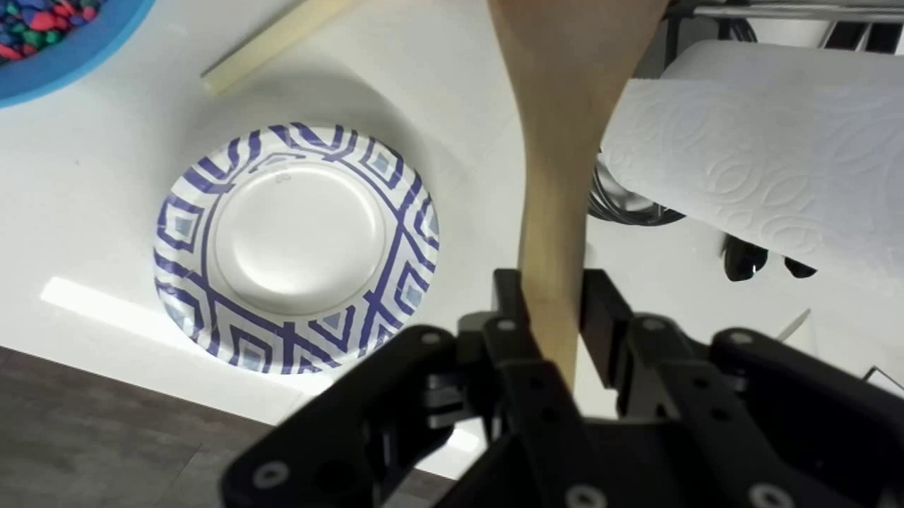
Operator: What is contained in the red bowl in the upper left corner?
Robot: The bowl is blue; it contains small multicoloured pieces.
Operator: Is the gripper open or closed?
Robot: The gripper is closed around the handle of a wooden utensil.
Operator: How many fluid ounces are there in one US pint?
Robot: There are 16 US fluid ounces in one US pint.
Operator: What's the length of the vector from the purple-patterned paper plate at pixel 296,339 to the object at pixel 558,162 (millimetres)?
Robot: 218 millimetres
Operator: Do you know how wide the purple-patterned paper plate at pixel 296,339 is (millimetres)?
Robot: 149 millimetres
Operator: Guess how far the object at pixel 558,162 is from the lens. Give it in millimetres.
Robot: 160 millimetres
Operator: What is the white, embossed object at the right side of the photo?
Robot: A roll of paper towels.
